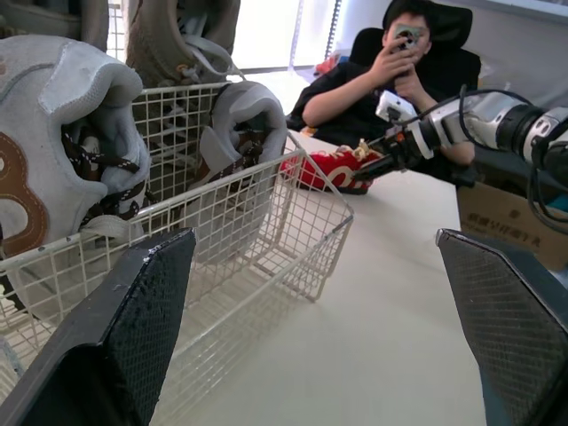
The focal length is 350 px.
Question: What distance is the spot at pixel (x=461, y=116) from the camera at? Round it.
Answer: 47 cm

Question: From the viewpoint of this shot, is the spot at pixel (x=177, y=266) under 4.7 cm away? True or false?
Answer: false

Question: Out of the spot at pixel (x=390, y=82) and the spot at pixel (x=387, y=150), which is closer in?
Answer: the spot at pixel (x=387, y=150)

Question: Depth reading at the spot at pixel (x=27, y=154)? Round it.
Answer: 14 cm

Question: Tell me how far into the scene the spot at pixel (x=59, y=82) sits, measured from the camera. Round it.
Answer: 14 cm

